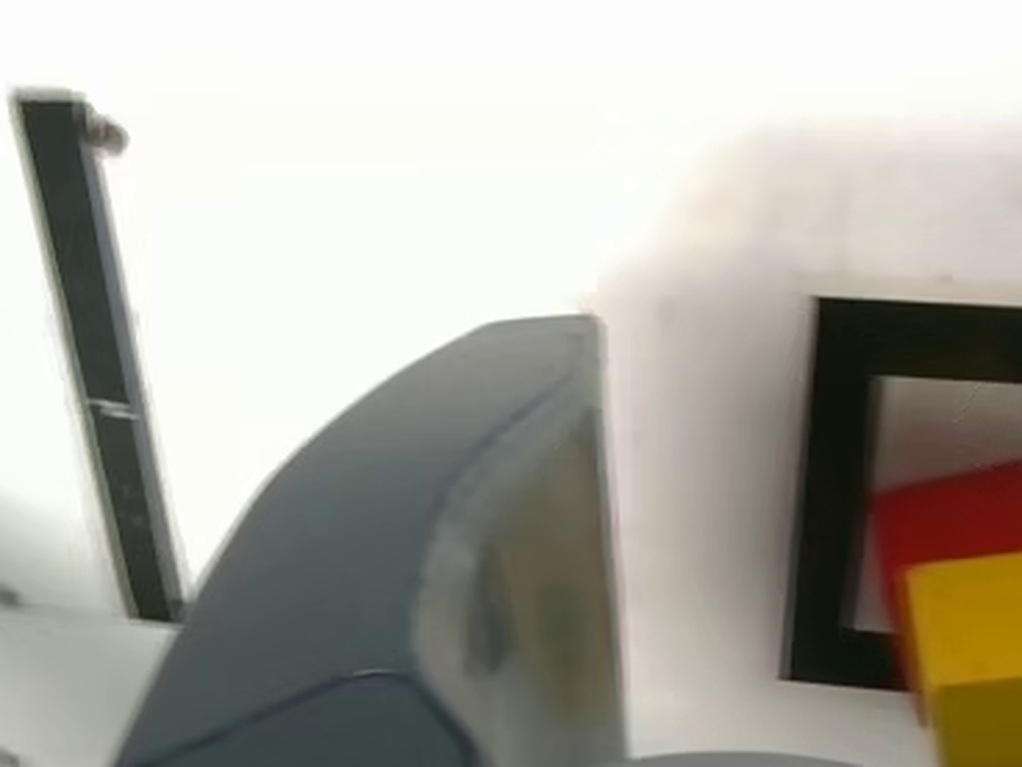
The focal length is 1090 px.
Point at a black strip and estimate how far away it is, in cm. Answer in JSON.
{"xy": [51, 118], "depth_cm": 25.7}
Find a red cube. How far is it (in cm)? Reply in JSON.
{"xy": [995, 509], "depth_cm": 24.1}
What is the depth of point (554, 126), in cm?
23.9
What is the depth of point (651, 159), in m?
0.239
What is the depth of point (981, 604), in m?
0.209
